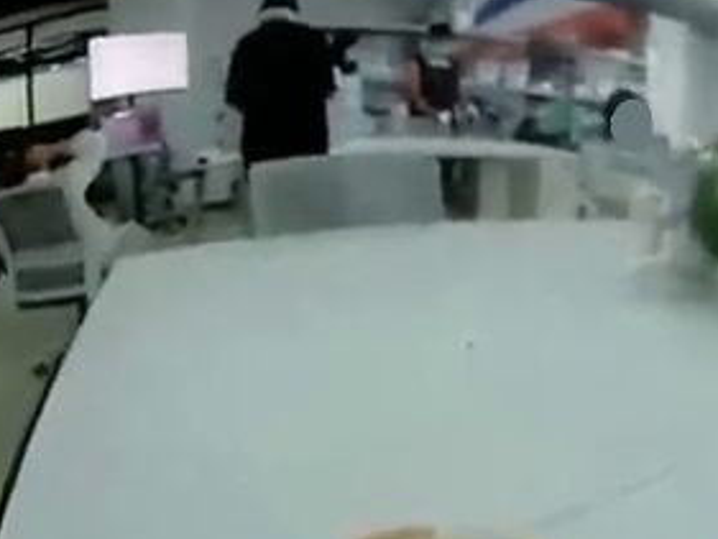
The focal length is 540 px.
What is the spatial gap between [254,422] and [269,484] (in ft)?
0.304

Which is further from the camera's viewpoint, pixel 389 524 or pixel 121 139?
pixel 121 139

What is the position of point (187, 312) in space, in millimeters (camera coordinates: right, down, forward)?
(-251, 56, 766)

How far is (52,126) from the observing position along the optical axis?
182.73 inches

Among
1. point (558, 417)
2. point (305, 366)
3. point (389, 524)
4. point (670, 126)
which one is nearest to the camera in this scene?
point (389, 524)

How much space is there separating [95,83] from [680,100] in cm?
541.8

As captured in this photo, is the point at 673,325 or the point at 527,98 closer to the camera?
the point at 673,325

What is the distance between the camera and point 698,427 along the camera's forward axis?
0.447m

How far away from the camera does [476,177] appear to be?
13.138 ft

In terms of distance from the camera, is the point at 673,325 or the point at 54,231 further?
the point at 54,231

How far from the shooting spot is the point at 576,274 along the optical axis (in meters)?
0.901

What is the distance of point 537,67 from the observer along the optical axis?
4.383 m

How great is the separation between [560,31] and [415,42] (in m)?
1.476

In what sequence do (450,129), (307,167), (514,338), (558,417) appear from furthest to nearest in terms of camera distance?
(450,129)
(307,167)
(514,338)
(558,417)

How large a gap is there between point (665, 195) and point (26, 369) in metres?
2.867

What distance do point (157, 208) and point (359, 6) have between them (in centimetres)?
261.7

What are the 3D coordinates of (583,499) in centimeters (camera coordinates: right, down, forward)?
(17.4, 17.6, 36.9)

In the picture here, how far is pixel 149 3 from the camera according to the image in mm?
4446

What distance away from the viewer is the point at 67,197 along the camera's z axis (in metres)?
1.832

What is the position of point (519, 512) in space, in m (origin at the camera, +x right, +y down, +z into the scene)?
(0.119, 0.179, 0.362)

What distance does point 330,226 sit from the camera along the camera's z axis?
3.932 ft

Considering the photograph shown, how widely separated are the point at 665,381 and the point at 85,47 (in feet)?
18.760

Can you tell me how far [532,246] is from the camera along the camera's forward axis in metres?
1.066
